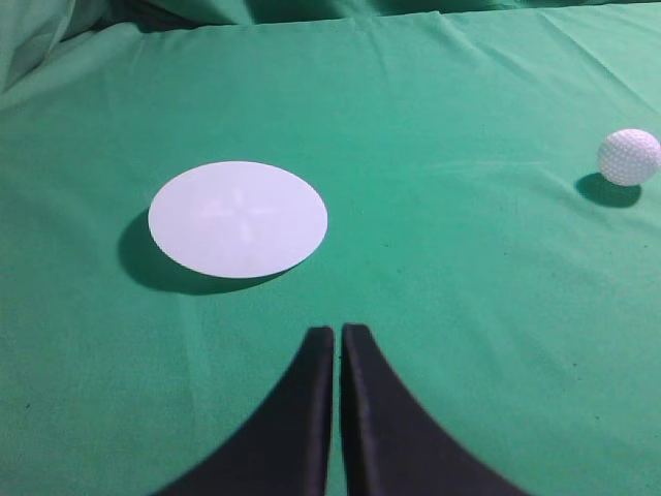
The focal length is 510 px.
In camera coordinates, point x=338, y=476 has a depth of 0.226 meters.
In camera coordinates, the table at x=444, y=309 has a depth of 0.291 meters.
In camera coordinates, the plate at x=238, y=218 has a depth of 0.348 meters.
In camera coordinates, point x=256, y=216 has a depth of 0.351 meters.
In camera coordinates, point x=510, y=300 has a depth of 0.296 meters.
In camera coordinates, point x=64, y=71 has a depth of 0.551 meters.
